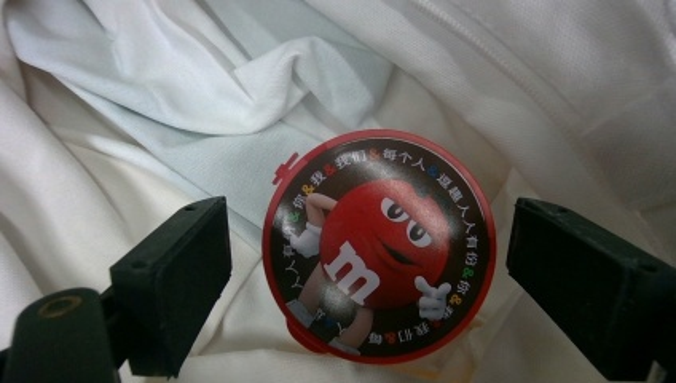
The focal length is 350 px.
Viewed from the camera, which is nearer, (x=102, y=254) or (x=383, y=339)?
(x=383, y=339)

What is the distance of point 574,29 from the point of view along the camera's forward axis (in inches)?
3.39

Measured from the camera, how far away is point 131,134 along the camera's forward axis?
14.6cm

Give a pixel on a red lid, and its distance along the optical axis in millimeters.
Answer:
[380, 243], 90 millimeters

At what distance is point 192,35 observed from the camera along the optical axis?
6.03 inches

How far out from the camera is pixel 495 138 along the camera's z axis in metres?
0.122

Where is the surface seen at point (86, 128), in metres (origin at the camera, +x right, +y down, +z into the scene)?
(-0.118, -0.030, 0.162)

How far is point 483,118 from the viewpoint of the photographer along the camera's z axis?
122 millimetres

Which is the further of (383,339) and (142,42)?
(142,42)

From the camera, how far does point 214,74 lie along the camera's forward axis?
6.11 inches

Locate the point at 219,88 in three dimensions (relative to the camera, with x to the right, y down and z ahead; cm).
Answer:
(-5.3, -4.7, 15.5)

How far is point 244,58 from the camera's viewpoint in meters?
0.161

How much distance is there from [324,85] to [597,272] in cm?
12.0

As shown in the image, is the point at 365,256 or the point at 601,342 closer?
the point at 601,342

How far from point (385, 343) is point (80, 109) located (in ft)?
0.562

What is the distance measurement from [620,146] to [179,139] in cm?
15.3

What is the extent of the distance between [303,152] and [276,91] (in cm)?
2.9

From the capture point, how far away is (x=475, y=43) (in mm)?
110
